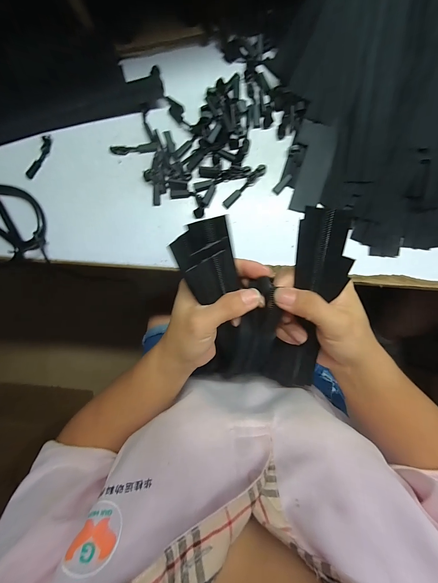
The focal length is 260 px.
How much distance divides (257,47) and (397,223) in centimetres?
25.2

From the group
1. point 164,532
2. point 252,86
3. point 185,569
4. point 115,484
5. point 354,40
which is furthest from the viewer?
point 252,86

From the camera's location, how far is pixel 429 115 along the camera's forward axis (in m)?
0.238

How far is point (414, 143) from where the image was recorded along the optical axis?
24.8cm

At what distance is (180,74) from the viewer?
12.09 inches

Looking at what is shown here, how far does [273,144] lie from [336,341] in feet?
0.774

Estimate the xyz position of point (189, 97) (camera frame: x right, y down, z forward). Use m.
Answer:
(-0.035, -0.230, 0.305)

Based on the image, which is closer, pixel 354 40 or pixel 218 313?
pixel 218 313

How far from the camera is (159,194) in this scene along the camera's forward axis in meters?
0.311

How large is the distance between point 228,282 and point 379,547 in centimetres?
19.7

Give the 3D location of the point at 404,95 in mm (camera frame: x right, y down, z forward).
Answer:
(172, -183, 240)

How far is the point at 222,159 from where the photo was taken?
0.304 metres

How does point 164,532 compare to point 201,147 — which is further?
point 201,147

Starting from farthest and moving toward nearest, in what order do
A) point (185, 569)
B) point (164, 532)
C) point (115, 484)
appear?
point (115, 484) → point (164, 532) → point (185, 569)

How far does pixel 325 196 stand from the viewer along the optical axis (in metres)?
0.292

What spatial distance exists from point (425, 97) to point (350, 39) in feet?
0.303

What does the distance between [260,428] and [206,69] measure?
0.394m

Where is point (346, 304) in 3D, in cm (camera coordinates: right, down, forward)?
(10.3, 1.1, 20.8)

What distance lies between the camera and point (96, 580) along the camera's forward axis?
0.149 m

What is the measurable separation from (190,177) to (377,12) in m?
0.226

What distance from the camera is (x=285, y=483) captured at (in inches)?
7.57

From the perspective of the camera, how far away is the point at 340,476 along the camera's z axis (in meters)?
0.191
